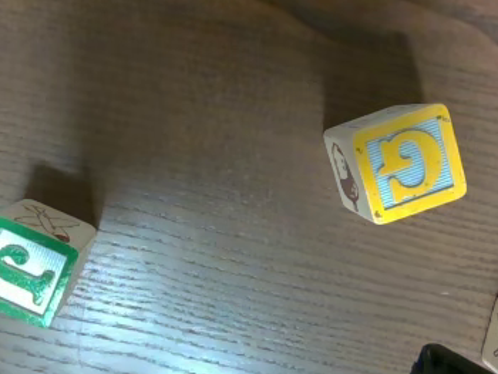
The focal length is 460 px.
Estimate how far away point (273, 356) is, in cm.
18.3
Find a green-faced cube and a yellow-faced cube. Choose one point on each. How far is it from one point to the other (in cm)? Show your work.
Green-faced cube: pixel (34, 245), depth ≈ 14.4 cm
Yellow-faced cube: pixel (391, 148), depth ≈ 13.8 cm
Difference across the image ≈ 11.3 cm
Depth difference = 14.4 − 13.8 = 0.6 cm
Straight-line distance = √(difference across the image² + depth difference²) = √(11.3² + 0.6²) = 11.3 cm
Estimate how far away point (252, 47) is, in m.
0.16
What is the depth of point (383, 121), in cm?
13.9
